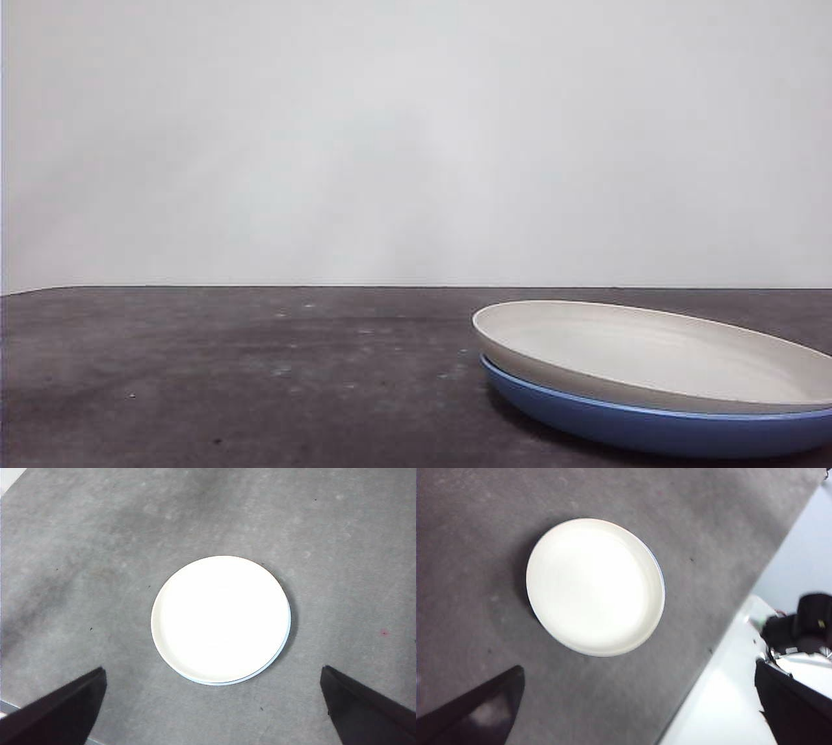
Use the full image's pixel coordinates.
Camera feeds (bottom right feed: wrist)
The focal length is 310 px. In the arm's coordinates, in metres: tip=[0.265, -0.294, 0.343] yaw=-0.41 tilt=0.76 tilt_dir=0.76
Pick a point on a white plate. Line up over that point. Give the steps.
White plate: at (594, 586)
Spot straight below the gripper: (556, 696)
Gap right in the picture ~ 0.040 m
Gap up in the picture ~ 0.157 m
Picture right, in the arm's axes = (cos(yaw), sin(yaw)) = (cos(-0.41), sin(-0.41)) = (0.917, -0.399)
Picture up, in the arm's axes = (-sin(yaw), cos(yaw)) = (0.399, 0.917)
Move = gap right * picture right + gap up * picture up = 0.040 * (0.917, -0.399) + 0.157 * (0.399, 0.917) = (0.099, 0.128) m
New position = tip + move = (0.265, -0.294) + (0.099, 0.128) = (0.364, -0.166) m
Distance to move = sqrt(0.099**2 + 0.128**2) = 0.162 m
Already lined up (within 0.02 m)? 0.162 >= 0.02, so no
